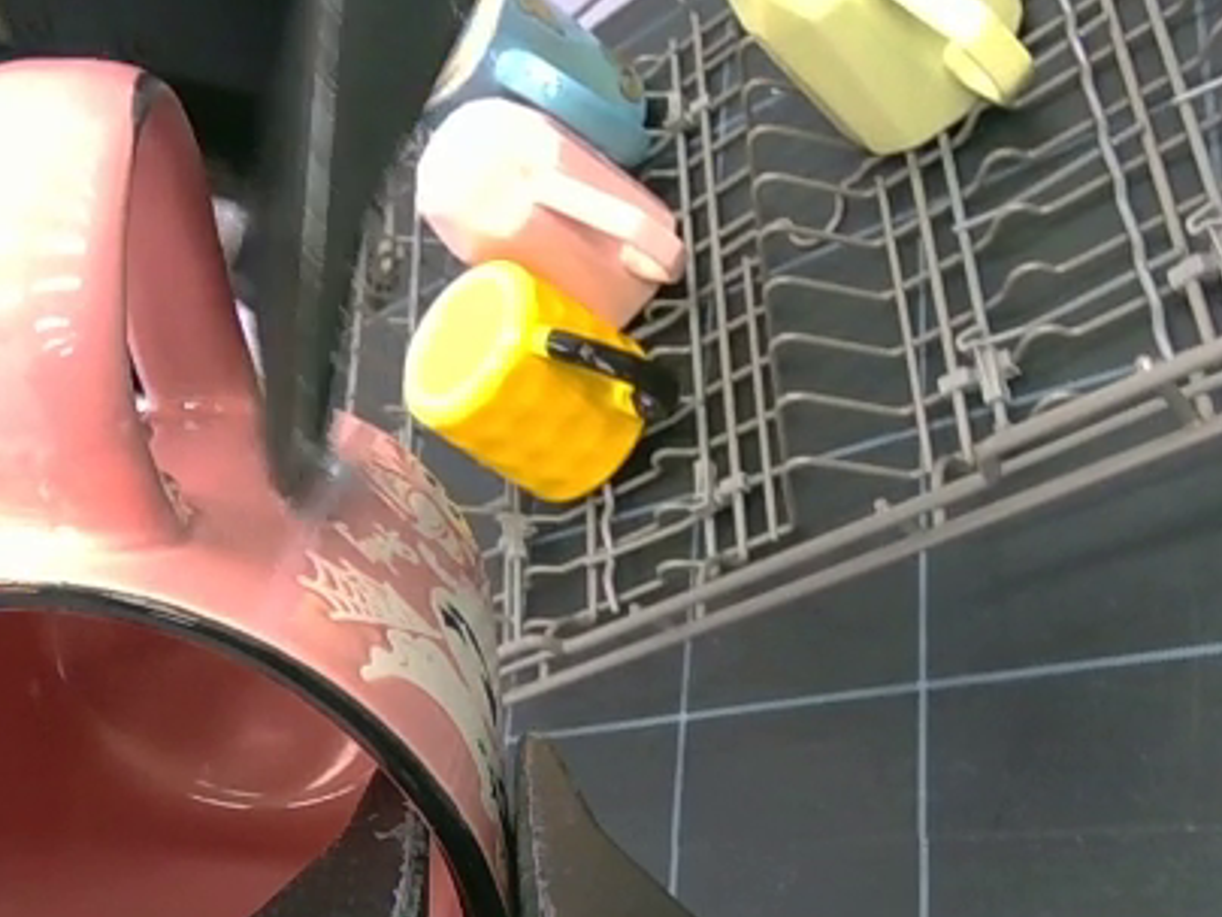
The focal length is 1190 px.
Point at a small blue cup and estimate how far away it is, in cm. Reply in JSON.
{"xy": [527, 49], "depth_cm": 56.3}
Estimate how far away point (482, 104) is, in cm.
53.8
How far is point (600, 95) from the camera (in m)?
0.589
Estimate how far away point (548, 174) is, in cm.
52.6
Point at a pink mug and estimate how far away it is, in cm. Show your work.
Pixel: (512, 192)
Endpoints: (514, 262), (594, 152)
Apparent span = √((594 - 514)² + (262 - 152)²) = 136 px
Actual span ≈ 6.0 cm
Depth = focal length · actual span / apparent span = 1190 · 6.0 / 136 = 52.5 cm
